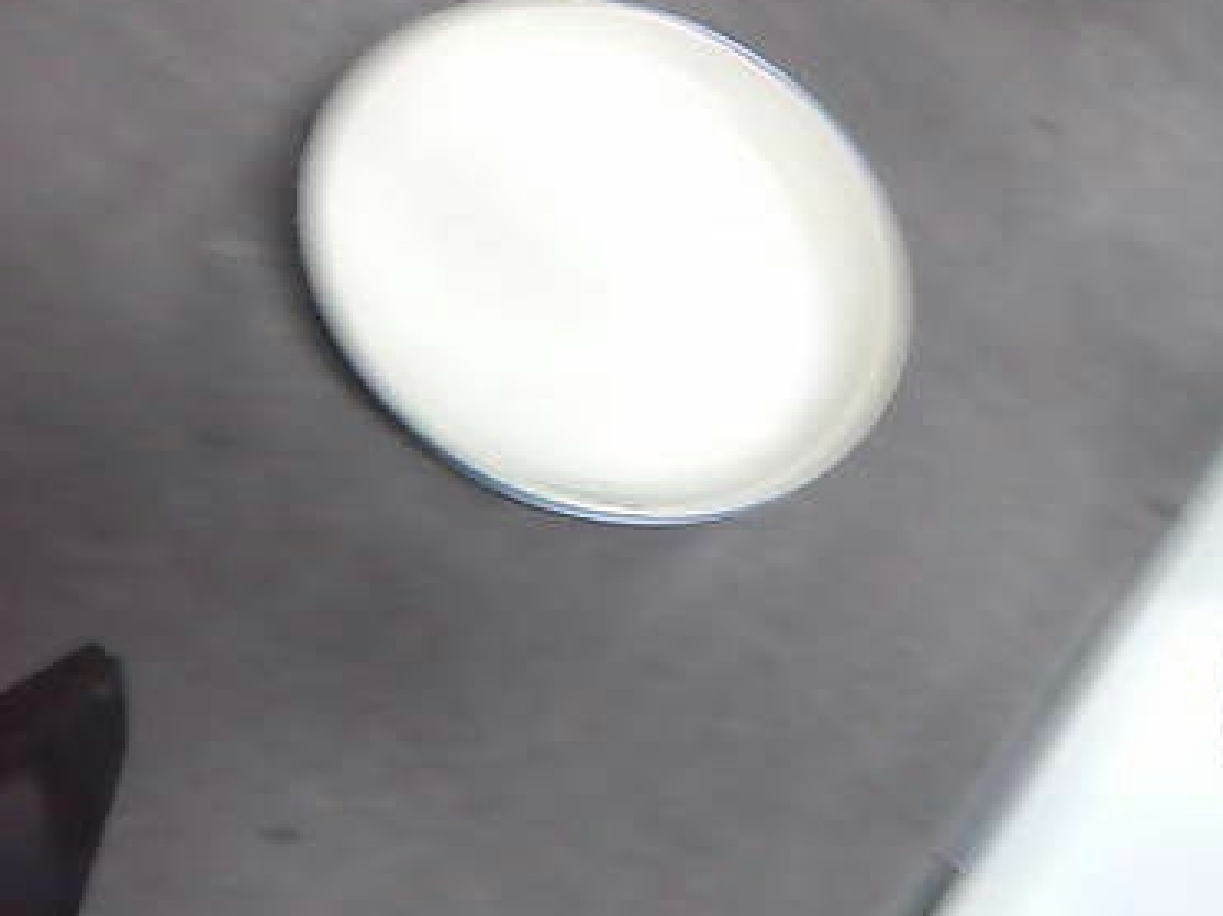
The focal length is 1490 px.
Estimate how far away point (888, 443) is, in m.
0.532
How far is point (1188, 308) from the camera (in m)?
0.587
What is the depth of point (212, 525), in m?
0.460
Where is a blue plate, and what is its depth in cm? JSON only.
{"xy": [601, 502], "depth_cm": 48.0}
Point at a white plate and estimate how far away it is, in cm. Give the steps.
Pixel: (601, 258)
Endpoints: (301, 258), (904, 258)
Size in the image = 904 − 301 = 603 px
Physical size ≈ 20.8 cm
Distance = focal length × physical size ÷ size in the image = 1490 × 20.8 ÷ 603 = 51.4 cm
